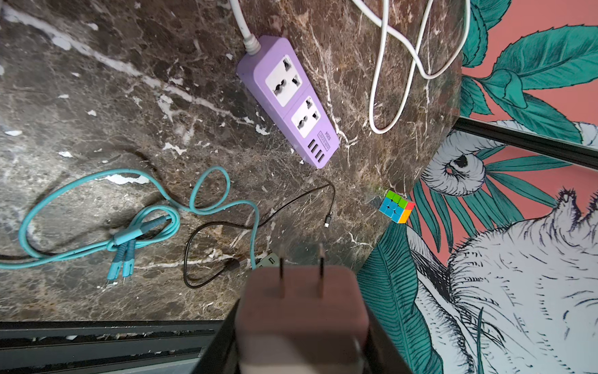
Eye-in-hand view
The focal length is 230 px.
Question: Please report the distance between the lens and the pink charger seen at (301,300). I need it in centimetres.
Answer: 7.3

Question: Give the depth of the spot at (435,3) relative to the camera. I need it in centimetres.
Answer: 38.3

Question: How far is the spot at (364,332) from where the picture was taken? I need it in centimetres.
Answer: 7.0

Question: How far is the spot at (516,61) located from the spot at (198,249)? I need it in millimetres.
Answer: 757

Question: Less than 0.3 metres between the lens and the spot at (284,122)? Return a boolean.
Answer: true

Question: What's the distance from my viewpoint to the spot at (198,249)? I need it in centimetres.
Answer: 27.7

